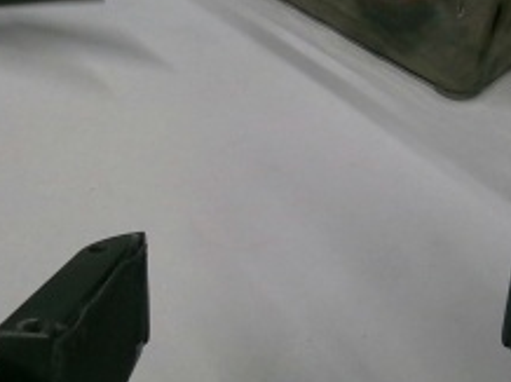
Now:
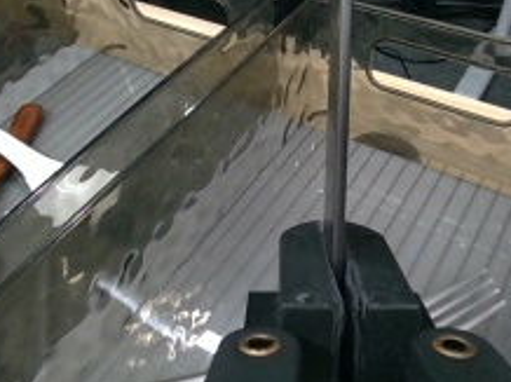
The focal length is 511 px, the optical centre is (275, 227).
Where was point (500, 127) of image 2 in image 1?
out of view
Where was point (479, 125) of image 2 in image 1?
out of view
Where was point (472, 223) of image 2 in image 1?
out of view
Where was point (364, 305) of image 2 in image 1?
on the gripper
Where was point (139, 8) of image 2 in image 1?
out of view
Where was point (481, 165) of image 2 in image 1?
out of view
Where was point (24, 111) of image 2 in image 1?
out of view
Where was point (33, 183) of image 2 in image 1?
out of view
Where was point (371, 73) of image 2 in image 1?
out of view
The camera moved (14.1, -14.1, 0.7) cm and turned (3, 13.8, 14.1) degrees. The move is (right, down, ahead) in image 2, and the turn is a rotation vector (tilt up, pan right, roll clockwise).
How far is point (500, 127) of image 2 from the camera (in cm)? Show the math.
Match in image 1: out of view, so can't triangulate
Depth by eye: about 25.7 cm
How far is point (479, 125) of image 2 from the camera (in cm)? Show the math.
Match in image 1: out of view, so can't triangulate
Depth by eye: about 26.3 cm
